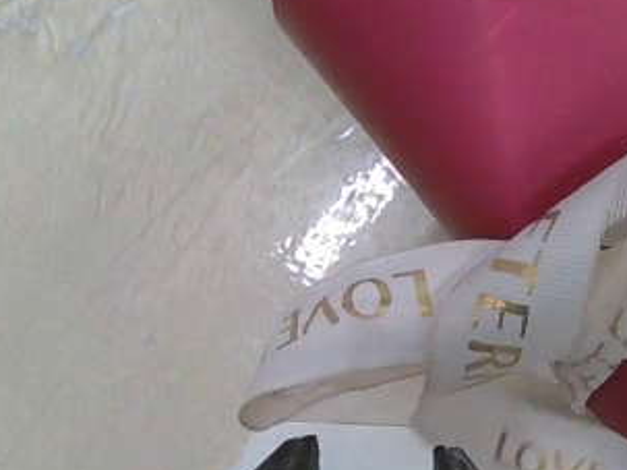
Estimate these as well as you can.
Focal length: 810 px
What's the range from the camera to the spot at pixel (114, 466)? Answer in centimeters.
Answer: 27.6 cm
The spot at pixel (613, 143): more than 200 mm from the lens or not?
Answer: nope
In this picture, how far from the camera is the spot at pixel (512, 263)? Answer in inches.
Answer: 5.2 in
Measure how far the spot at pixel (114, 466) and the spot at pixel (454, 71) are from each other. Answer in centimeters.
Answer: 19.1 cm
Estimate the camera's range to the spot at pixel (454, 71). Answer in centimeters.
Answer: 14.9 cm
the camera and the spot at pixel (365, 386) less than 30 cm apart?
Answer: yep
